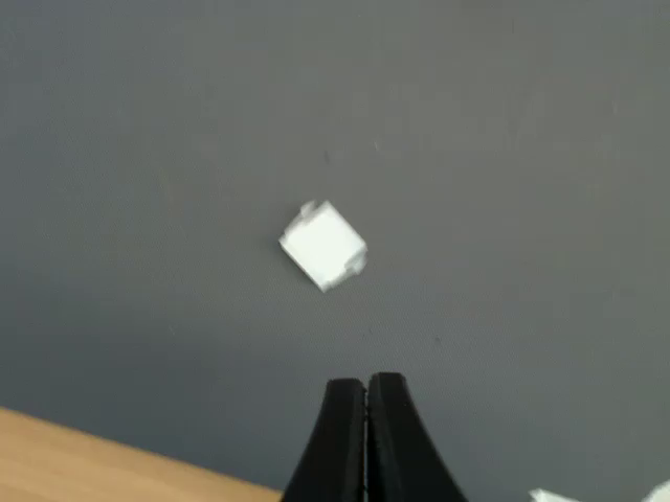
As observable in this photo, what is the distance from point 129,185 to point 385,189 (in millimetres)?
102

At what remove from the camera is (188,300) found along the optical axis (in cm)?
25.6

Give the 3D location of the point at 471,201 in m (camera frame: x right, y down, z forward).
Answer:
(0.054, -0.020, 0.251)

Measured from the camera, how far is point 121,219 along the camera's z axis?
255mm

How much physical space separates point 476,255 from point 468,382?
51mm

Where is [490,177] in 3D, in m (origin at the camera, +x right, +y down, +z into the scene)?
(0.061, -0.029, 0.251)

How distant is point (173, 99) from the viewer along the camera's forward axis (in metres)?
0.25

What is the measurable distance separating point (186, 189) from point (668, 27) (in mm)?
198

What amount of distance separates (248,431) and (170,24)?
0.17 m

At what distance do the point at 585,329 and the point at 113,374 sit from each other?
0.19 metres

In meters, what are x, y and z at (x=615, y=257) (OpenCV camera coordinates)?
(0.109, 0.003, 0.251)

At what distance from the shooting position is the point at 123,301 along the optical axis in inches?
10.10

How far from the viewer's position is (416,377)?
25.5 cm

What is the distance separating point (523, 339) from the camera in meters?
0.25

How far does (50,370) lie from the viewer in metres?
0.26

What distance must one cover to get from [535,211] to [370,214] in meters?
0.07

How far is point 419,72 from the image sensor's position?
0.822 ft

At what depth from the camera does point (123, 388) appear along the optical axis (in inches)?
10.16
